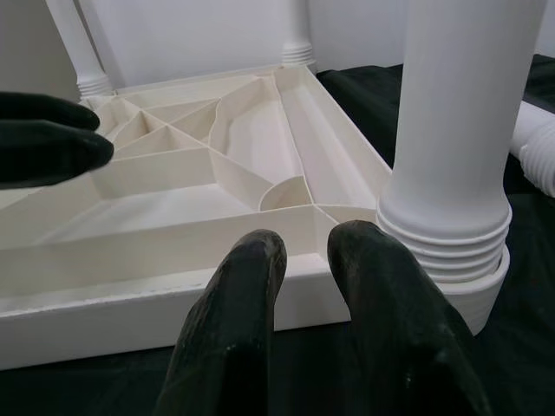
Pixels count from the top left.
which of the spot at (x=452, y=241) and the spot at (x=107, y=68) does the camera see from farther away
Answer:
The spot at (x=107, y=68)
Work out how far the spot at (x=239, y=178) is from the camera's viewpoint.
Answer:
0.259m
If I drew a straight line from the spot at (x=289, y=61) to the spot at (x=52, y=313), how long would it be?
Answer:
0.507m
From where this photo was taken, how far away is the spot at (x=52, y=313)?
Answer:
0.142m
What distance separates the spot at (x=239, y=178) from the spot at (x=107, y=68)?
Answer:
0.475m
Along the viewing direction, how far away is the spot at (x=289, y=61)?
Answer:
0.557m
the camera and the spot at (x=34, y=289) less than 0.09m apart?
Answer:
Nope
